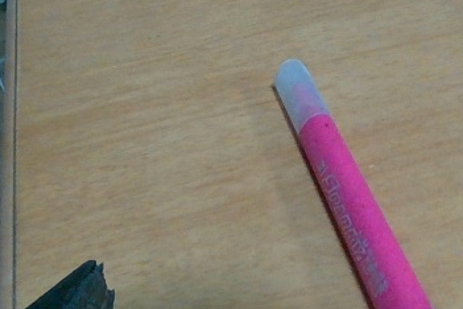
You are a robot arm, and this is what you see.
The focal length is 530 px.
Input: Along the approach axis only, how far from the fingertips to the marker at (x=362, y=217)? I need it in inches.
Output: 2.3
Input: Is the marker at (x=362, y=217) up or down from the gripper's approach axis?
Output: down
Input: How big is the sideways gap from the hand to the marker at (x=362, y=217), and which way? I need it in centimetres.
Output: right 2.1
